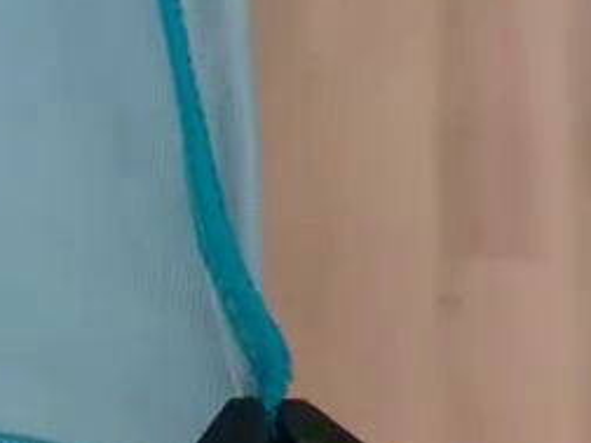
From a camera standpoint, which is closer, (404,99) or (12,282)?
(12,282)

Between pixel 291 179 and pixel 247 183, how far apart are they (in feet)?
0.083

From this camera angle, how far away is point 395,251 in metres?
0.250

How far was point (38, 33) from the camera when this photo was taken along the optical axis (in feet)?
0.700

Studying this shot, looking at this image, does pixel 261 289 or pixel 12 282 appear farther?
pixel 261 289

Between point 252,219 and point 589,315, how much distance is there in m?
0.121

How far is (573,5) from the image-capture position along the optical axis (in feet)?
0.916

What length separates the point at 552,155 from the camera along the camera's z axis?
27.0 centimetres

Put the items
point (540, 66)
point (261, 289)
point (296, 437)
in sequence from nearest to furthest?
point (296, 437)
point (261, 289)
point (540, 66)

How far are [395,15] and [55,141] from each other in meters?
0.119

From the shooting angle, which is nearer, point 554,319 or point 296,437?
point 296,437

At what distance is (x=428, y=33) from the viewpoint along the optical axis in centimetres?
26.3

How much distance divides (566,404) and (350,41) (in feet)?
0.454

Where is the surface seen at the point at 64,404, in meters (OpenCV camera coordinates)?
(-0.064, 0.050, 0.201)

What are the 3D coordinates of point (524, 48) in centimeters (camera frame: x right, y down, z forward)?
(7.4, -5.7, 27.2)

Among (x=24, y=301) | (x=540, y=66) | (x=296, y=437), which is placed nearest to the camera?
(x=296, y=437)

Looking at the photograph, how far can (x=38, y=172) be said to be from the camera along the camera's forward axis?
0.682 feet

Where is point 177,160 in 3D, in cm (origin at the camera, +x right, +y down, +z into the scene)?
(-3.3, -1.7, 21.2)

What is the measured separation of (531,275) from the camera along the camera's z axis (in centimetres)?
26.2

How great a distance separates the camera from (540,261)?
263 mm

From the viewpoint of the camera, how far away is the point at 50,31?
214 millimetres

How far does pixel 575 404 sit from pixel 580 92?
4.12 inches

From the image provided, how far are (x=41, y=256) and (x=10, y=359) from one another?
30 mm
